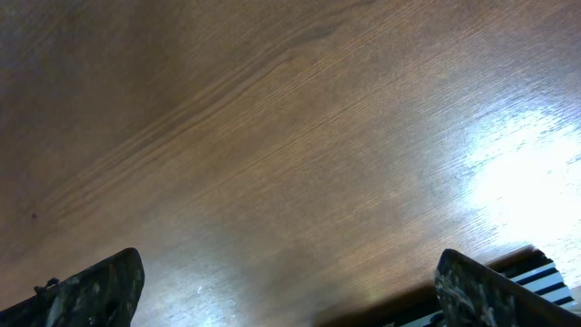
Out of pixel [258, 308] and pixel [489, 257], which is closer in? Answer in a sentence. That's pixel [489, 257].
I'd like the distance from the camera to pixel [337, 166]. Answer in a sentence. The depth is 32.8 cm.
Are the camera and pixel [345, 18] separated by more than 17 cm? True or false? True.
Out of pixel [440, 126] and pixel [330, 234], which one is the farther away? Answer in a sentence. The farther one is pixel [330, 234].
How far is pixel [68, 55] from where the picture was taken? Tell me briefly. Depth: 33.5 cm.
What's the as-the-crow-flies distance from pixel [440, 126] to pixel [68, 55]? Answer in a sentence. The distance is about 41.8 cm.
